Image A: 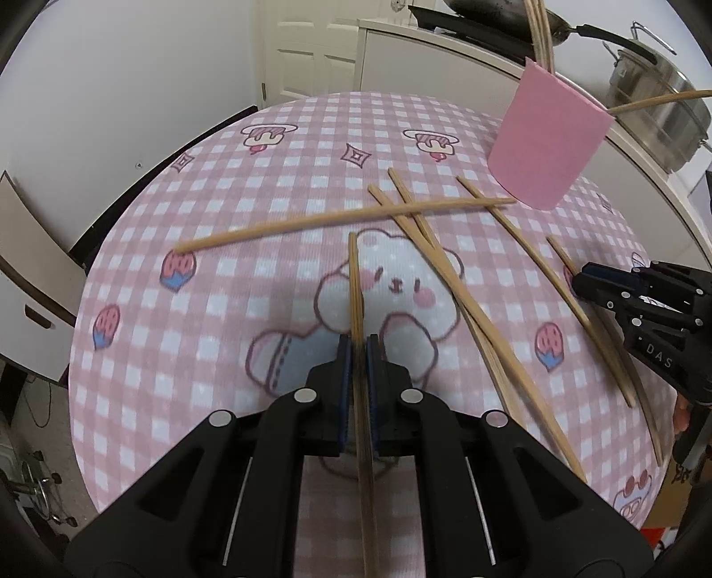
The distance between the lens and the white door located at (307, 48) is 925 mm.
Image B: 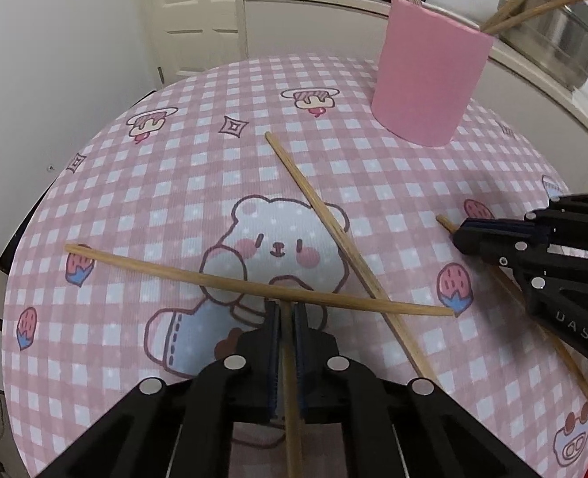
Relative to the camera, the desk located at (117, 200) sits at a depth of 162 mm.
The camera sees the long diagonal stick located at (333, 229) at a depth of 149 mm.
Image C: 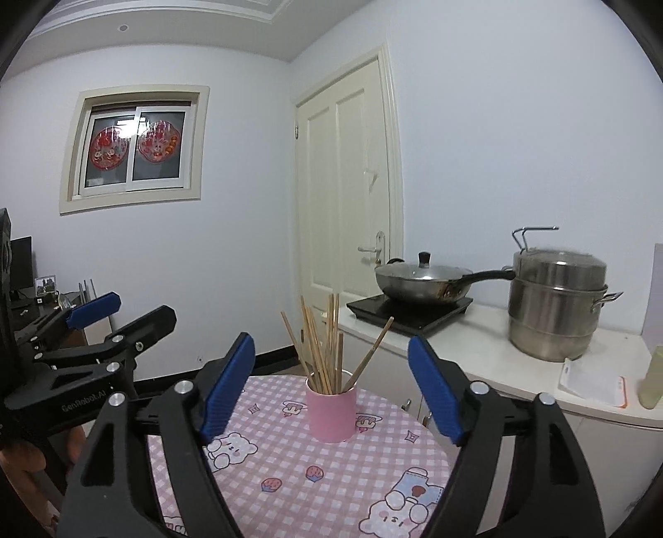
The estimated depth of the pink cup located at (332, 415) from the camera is 343 mm.
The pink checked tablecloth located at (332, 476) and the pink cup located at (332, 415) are 100 mm apart.
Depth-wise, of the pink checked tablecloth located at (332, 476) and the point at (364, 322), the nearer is the pink checked tablecloth located at (332, 476).
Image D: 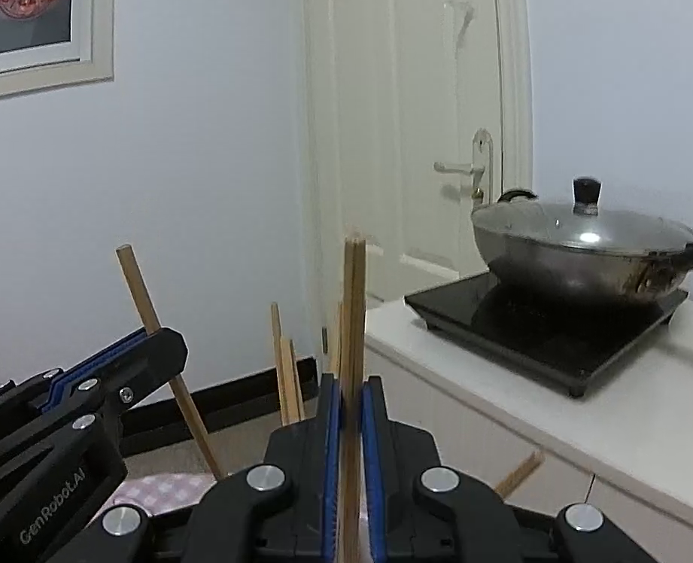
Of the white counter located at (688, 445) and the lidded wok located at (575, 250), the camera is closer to the white counter.
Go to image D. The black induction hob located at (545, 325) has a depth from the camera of 504 mm.
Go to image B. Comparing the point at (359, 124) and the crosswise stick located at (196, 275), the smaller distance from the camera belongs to the crosswise stick located at (196, 275).
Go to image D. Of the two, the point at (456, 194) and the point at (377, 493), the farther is the point at (456, 194).
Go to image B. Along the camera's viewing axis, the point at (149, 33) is 993 mm out.
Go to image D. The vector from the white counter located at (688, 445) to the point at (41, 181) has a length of 1648 mm.
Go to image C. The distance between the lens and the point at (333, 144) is 1411 mm.
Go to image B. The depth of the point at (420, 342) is 120 mm.
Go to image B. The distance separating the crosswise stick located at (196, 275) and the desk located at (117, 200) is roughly 91 mm.
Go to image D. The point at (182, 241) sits 1540 mm from the camera.
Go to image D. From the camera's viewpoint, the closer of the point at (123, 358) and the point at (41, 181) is the point at (123, 358).
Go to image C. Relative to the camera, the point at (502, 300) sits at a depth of 779 mm.
